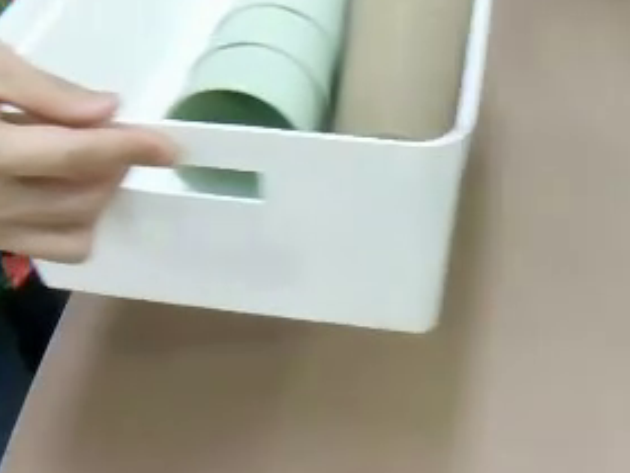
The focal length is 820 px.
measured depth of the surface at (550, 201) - 66.2 centimetres.
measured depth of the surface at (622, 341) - 56.4 centimetres.
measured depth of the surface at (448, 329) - 59.4 centimetres.
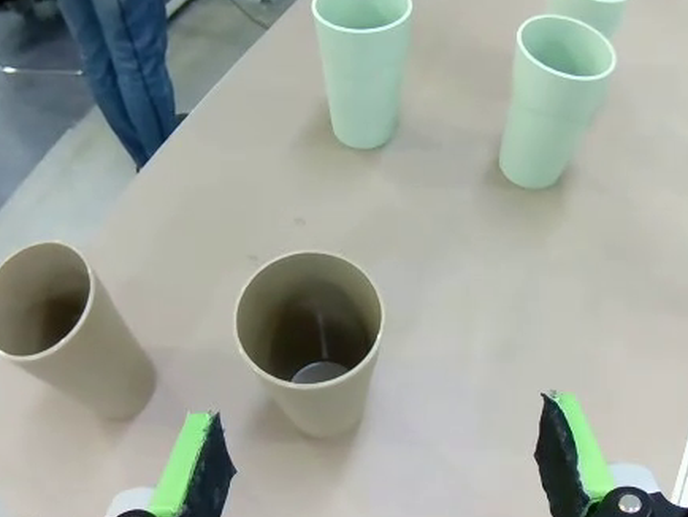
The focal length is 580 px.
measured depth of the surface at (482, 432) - 43.8 centimetres.
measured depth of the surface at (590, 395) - 44.9 centimetres.
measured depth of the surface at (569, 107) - 44.6 centimetres.
